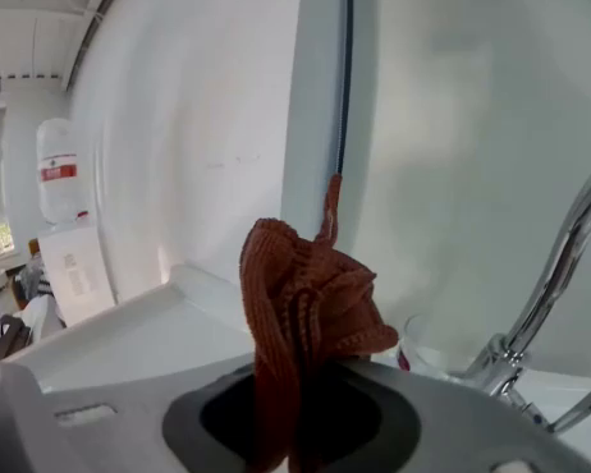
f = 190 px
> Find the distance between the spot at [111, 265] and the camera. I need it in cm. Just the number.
71
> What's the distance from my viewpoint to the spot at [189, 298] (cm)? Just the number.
32
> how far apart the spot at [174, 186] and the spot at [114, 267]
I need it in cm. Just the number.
78
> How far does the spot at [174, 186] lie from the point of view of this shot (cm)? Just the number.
35
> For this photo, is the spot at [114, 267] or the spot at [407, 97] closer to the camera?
spot at [407, 97]
